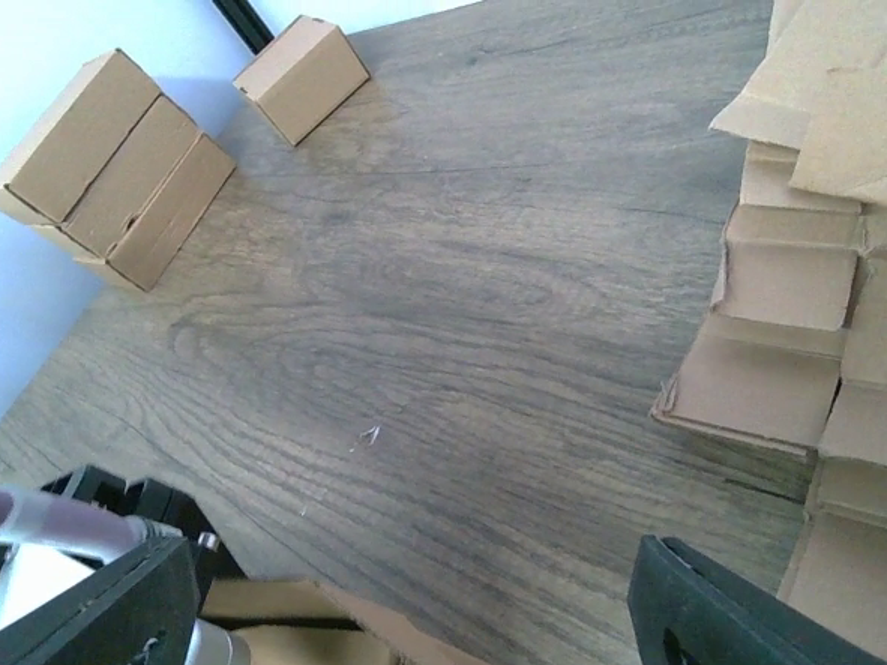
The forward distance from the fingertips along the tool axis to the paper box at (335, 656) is fifty-six millimetres.
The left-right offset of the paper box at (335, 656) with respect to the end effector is twenty-four millimetres to the left.
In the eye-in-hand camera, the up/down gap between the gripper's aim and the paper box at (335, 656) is ninety-two millimetres down.
